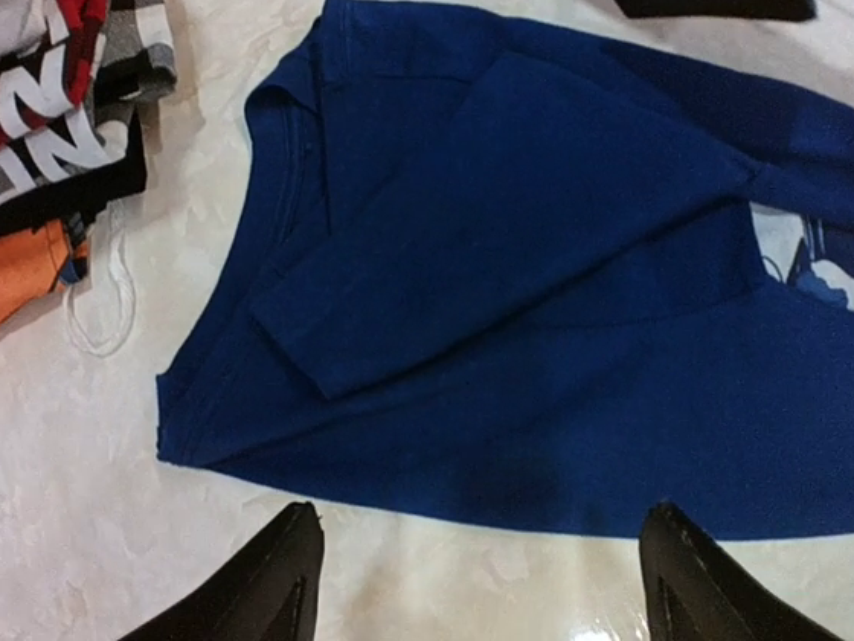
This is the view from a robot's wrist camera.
How far ahead, along the approach direction, is the fabric at column 41, row 84 from the gripper fingers? A rough figure will do.
Answer: ~9 cm.
What is the vertical displacement of the fabric at column 41, row 84 from the gripper axis in the gripper's own frame? A rough figure will do.
Answer: Up by 9 cm.
Robot, how far are your fingertips from the navy cloth at column 494, row 309? A rough figure will do.
Answer: ~10 cm.
